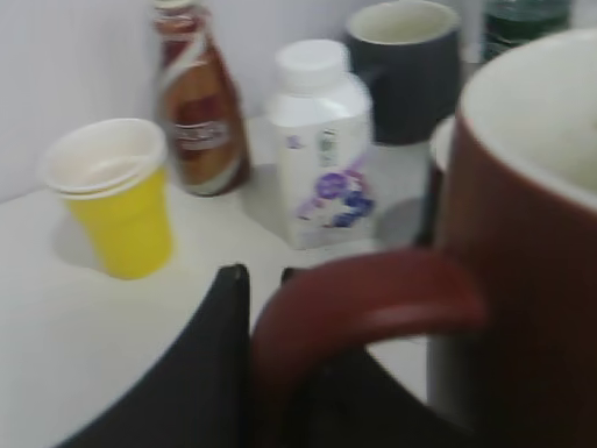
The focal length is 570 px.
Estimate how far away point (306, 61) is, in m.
0.315
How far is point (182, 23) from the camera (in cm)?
36.1
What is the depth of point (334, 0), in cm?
48.2
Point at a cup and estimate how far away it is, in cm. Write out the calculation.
Pixel: (106, 168)
Opposite edges: (83, 128), (170, 252)
Size in pixels = √((170 - 83)² + (252 - 128)²) = 151 px
Real size ≈ 9.6 cm
Depth = focal length · real size / size in pixels = 570 · 9.6 / 151 = 36.2 cm
